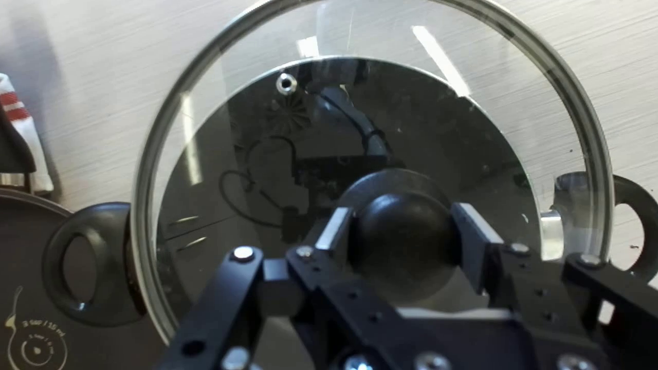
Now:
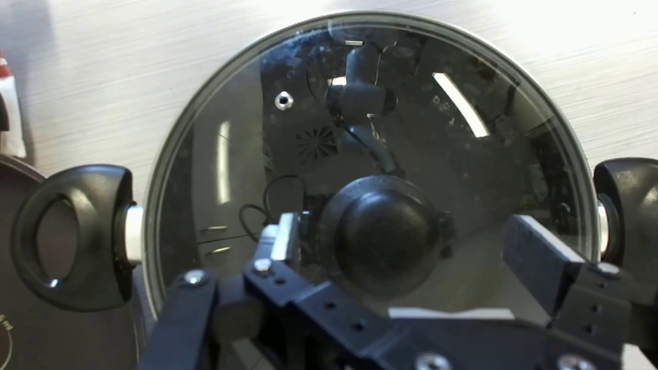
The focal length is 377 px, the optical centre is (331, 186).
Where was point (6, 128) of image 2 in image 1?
[33, 169]
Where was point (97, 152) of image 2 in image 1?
[115, 178]
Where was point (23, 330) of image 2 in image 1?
[74, 335]
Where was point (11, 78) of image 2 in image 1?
[30, 118]
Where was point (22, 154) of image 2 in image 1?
[50, 187]
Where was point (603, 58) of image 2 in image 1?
[587, 50]
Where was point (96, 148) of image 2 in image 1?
[114, 174]
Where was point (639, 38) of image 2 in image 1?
[624, 25]
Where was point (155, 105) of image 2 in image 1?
hidden
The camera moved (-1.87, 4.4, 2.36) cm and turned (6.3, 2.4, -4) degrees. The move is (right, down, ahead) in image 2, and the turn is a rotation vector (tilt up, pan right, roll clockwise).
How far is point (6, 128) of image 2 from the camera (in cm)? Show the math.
Same point in image 1: (33, 169)
Lens distortion: small
Without the rotation = (33, 169) rotated by (-6.3, -2.4, 4) degrees = (8, 189)
Disparity in y = 189 − 128 = 61 px
Pixels from centre = 189 − 186 = 3 px
Depth = (focal length × move down − pixels from centre × move ahead) ÷ disparity = (377 × 4.4 − 3 × 2.36) ÷ 61 = (1658.8 − 7.08) ÷ 61 = 1651.72 ÷ 61 = 27.1 cm
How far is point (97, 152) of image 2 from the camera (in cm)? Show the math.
Same point in image 1: (115, 178)
Lens distortion: small
Without the rotation = (115, 178) rotated by (-6.3, -2.4, 4) degrees = (93, 204)
Disparity in y = 204 − 152 = 52 px
Pixels from centre = 204 − 186 = 18 px
Depth = (focal length × move down − pixels from centre × move ahead) ÷ disparity = (377 × 4.4 − 18 × 2.36) ÷ 52 = (1658.8 − 42.48) ÷ 52 = 1616.32 ÷ 52 = 31.1 cm
